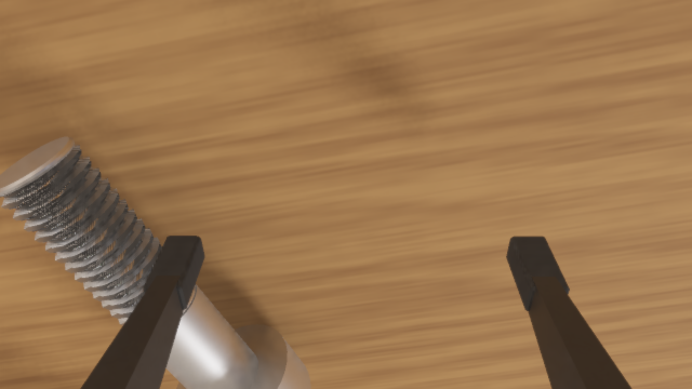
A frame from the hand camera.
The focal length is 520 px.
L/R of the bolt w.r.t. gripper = left
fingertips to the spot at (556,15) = 7 centimeters
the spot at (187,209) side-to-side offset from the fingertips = left 4 centimeters
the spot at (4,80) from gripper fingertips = 9 centimeters
